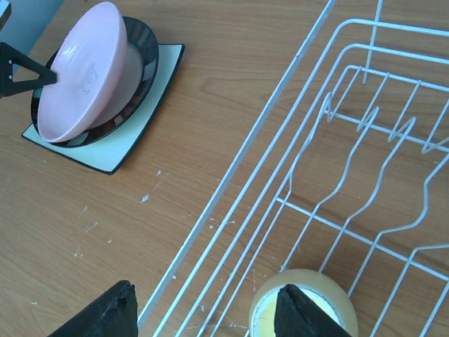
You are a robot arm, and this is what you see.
In a vertically flipped version of this photo, is the pink plate at <87, 65> on the right or left? Format: JSON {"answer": "left"}
With x growing to the right, is centre_x minus the black-rimmed round plate at <142, 63>'s x less than zero? Format: JSON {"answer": "no"}
Moving sideways at a steady speed, the black-rimmed round plate at <142, 63> would exit the picture slowest by heading which way, left or right? Format: JSON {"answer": "right"}
